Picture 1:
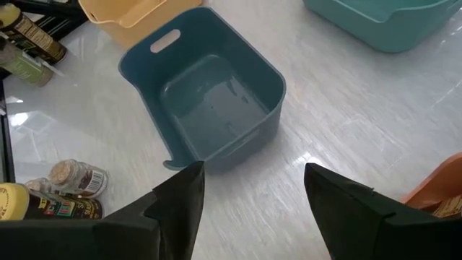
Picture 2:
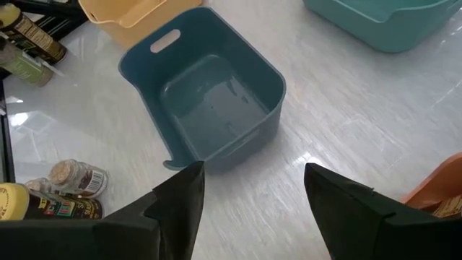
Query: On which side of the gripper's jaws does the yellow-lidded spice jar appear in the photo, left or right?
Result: left
